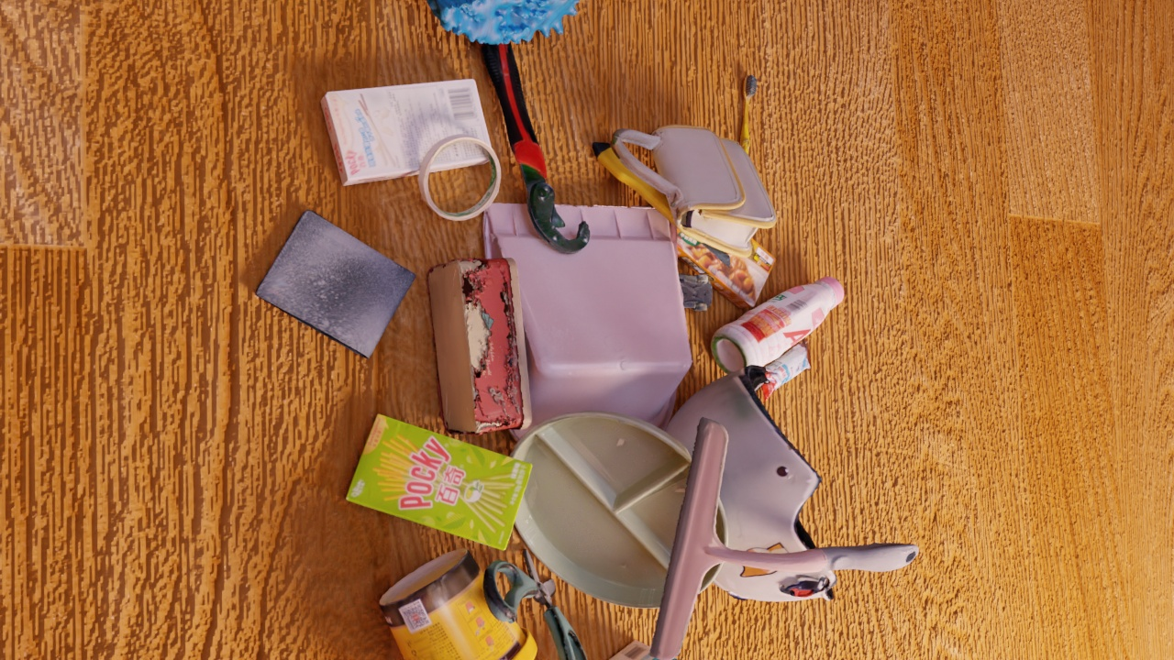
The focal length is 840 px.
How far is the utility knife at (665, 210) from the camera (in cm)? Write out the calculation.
Edge pixels: (592, 147), (729, 272)
Real size across the view ~ 20.6 cm
Apparent size = sqrt((729 - 592)**2 + (272 - 147)**2) = 185 px
Depth = focal length * real size / apparent size = 840 * 20.6 / 185 = 93.5 cm
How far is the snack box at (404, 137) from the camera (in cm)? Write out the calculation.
Edge pixels: (330, 139), (484, 117)
Real size across the view ~ 15.3 cm
Apparent size = sqrt((484 - 330)**2 + (139 - 117)**2) = 156 px
Depth = focal length * real size / apparent size = 840 * 15.3 / 156 = 82.4 cm
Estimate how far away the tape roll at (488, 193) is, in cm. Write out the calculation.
Edge pixels: (459, 135), (459, 221)
Real size across the view ~ 8.7 cm
Apparent size = 221 - 135 = 86 px
Depth = focal length * real size / apparent size = 840 * 8.7 / 86 = 85.0 cm
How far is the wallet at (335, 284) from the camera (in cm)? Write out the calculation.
Edge pixels: (279, 252), (393, 316)
Real size across the view ~ 12.3 cm
Apparent size = sqrt((393 - 279)**2 + (316 - 252)**2) = 131 px
Depth = focal length * real size / apparent size = 840 * 12.3 / 131 = 78.9 cm
